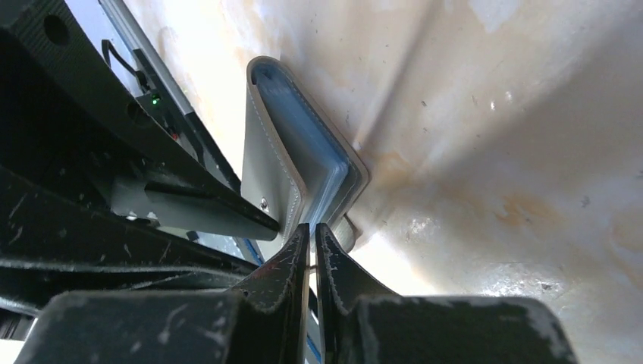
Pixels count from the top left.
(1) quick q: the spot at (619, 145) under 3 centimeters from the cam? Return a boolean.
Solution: false
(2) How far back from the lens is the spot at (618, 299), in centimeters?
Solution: 7.7
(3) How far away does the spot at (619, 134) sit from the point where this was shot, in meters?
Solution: 0.064
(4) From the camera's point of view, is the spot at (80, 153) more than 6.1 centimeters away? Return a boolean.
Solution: true
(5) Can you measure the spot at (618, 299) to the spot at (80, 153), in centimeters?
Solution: 15.8
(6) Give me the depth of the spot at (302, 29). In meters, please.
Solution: 0.133
